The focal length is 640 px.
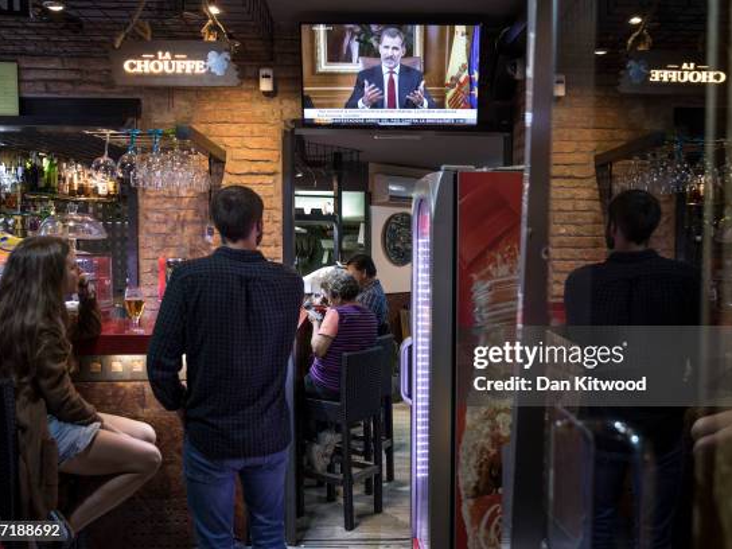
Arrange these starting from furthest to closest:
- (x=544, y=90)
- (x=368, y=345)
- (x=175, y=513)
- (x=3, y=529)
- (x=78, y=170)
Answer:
(x=78, y=170) → (x=368, y=345) → (x=175, y=513) → (x=3, y=529) → (x=544, y=90)

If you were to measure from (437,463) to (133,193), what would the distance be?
3.38m

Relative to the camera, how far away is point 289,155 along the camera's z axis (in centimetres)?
462

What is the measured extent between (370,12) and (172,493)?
3.21 metres

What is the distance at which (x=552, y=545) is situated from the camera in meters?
0.53

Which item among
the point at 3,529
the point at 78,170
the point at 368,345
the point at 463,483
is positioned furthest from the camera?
the point at 78,170

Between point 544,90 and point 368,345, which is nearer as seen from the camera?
point 544,90

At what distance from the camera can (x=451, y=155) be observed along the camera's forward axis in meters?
8.86

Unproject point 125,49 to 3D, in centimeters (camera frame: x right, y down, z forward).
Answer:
(-137, -128, 366)

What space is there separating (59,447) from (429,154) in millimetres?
7153

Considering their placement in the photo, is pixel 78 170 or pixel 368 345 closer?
pixel 368 345

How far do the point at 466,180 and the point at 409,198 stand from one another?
7694 mm

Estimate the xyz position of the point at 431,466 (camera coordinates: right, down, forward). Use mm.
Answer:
(265, 776, 2570)

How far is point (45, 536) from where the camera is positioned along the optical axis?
232 cm

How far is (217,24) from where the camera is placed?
3.87m

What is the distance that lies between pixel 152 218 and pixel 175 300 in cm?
261

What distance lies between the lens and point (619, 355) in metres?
0.49

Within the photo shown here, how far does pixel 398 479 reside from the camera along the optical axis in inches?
194

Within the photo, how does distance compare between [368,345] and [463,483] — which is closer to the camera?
[463,483]

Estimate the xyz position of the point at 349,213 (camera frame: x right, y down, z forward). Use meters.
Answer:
(-0.24, -0.89, 9.26)

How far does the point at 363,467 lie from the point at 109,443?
2015 mm

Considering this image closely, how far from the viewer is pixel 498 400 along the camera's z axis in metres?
1.73

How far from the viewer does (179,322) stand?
2.34 m
